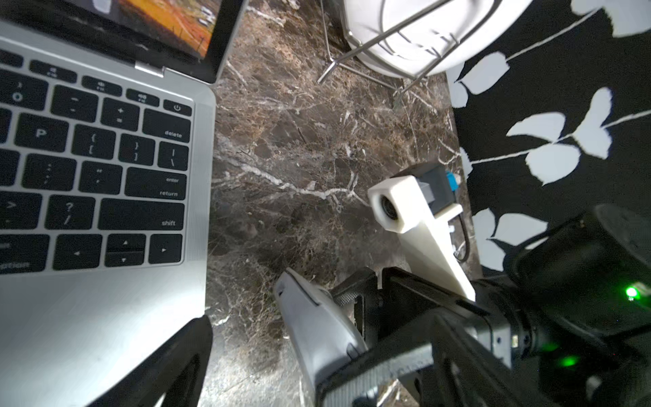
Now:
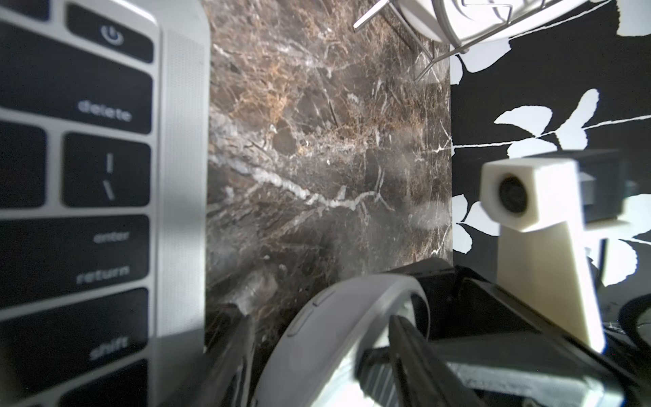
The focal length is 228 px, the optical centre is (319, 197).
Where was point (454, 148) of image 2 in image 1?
[470, 163]
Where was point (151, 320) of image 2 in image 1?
[184, 218]
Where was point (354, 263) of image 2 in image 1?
[326, 237]
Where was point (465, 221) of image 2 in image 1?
[495, 236]
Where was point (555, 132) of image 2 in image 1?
[573, 135]
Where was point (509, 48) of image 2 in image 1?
[507, 68]
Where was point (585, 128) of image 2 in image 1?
[604, 127]
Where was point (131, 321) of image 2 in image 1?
[176, 216]
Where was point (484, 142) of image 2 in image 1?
[501, 155]
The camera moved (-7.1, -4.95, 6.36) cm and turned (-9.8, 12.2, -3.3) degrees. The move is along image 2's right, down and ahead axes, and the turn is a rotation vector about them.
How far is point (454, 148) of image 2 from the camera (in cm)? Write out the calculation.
Match in image 1: (470, 163)
Lens distortion: small
Corrected for the turn = (470, 163) rotated by (9.8, -12.2, 3.3) degrees = (414, 135)
Parallax in x = 414 − 454 = -40 px
Pixels from centre = 414 − 319 = 95 px
Depth = (focal length × move right − pixels from centre × move ahead) ÷ parallax = (228 × (-7.1) − 95 × 6.36) ÷ (-40) = (-1618.8 − 604.2) ÷ (-40) = -2223 ÷ (-40) = 55.6 cm
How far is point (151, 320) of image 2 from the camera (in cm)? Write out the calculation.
Match in image 1: (184, 218)
Lens distortion: small, but non-square pixels can throw off triangulation
Depth by eye ≈ 6.5 cm
